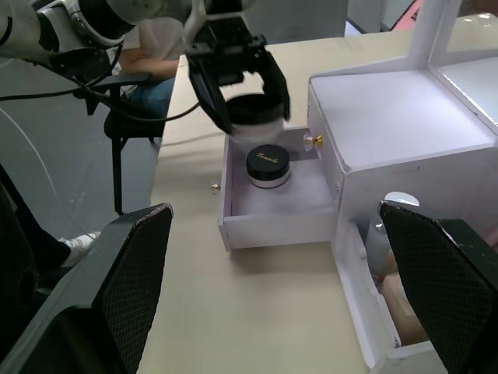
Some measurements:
Query: Seen from the camera, is the motion left or right when the hand shifts sideways from where the black round compact is to where the beige bottle at pixel (410, 330) is?
Result: right
Query: Sliding the beige bottle at pixel (410, 330) away from the black round compact? Push it left or right, as the camera sees it?
Result: right
Query: Which is safer from a crop that removes the bottom part of the photo, the beige bottle at pixel (410, 330) or the black round compact?
Result: the black round compact
Query: Should the photographer's focus distance for the beige bottle at pixel (410, 330) be set farther or nearer compared with that for the black round compact?
Result: nearer
Query: Scanning upward from the bottom edge of the image, which of the beige bottle at pixel (410, 330) or the black round compact do you hit last?
Result: the black round compact
Query: If a depth cutoff kept only the closer of the black round compact and the beige bottle at pixel (410, 330), would the black round compact be cut out?
Result: yes
